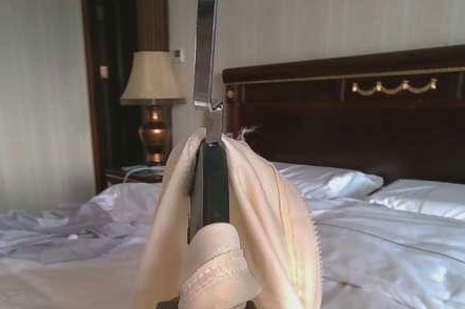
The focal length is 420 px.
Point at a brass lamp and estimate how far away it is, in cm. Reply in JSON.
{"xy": [152, 87], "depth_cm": 257.6}
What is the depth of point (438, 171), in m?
1.710
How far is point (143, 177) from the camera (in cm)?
249.4
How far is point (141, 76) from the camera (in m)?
2.598
